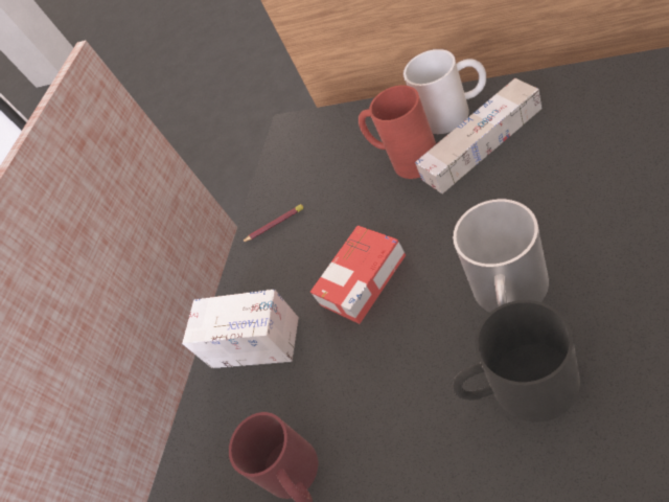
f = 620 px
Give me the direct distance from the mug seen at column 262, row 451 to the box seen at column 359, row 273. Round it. About 24 centimeters apart.
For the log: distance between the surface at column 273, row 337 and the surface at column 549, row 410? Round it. It's about 32 centimeters.
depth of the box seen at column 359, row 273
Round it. Somewhere near 79 centimeters.
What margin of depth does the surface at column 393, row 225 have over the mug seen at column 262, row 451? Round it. 15 centimeters farther.
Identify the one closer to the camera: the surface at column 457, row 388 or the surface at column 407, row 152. That's the surface at column 457, row 388.
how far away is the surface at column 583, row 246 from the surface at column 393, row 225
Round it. Roughly 25 centimeters in a straight line.
